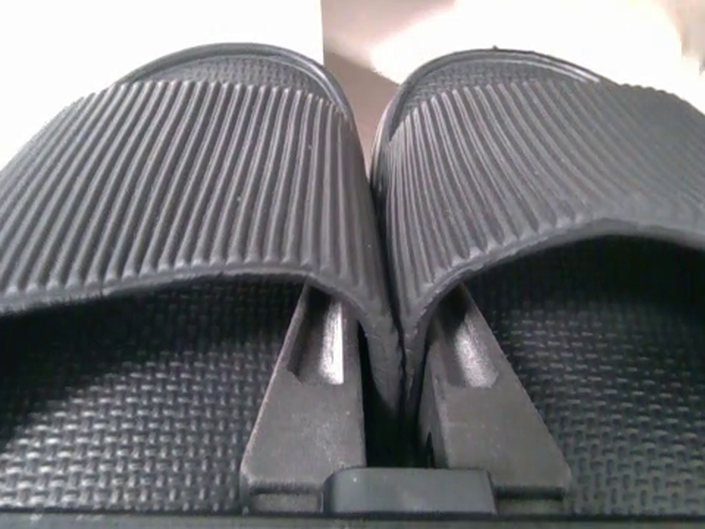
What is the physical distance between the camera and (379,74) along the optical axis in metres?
0.440

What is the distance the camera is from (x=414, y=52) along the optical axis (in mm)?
437

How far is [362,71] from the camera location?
44.2 centimetres

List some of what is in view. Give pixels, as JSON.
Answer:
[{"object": "black slippers", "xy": [229, 177]}]

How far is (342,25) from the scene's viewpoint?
44.0 cm
